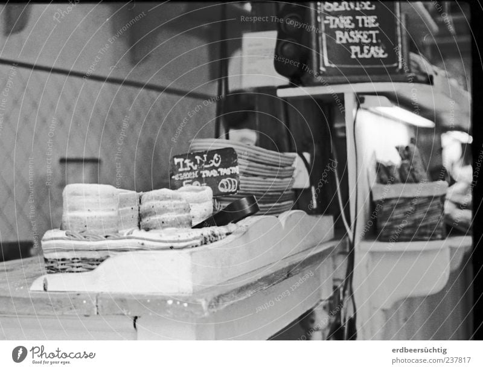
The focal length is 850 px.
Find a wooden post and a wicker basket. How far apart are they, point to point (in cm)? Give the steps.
Wooden post: at (351, 150), depth ≈ 348.2 cm
Wicker basket: at (410, 211), depth ≈ 342.1 cm
Offset in the image plane ≈ 34.0 cm
Depth offset = 348.2 - 342.1 = 6.1 cm
Total distance = √(offset in the image plane² + depth offset²) = √(34.0² + 6.1²) = 34.5 cm
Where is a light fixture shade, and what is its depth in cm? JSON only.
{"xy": [393, 111], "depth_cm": 346.7}
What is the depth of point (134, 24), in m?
3.621
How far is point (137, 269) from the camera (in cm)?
275.6
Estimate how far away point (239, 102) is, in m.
3.693
